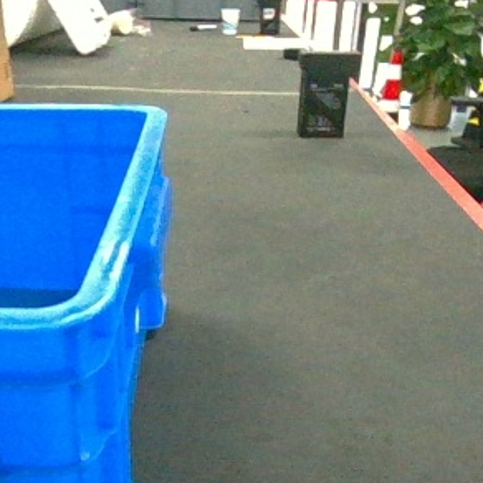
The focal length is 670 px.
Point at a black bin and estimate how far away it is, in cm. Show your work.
Location: (323, 95)
Edge pixels: (329, 52), (329, 136)
Size in pixels = 136 - 52 = 84 px
Real size ≈ 13.3 cm
Distance from the camera = focal length · real size / size in pixels = 670 · 13.3 / 84 = 106.1 cm
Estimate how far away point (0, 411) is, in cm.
26.2
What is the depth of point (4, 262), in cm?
57.1
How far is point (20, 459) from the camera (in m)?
0.28
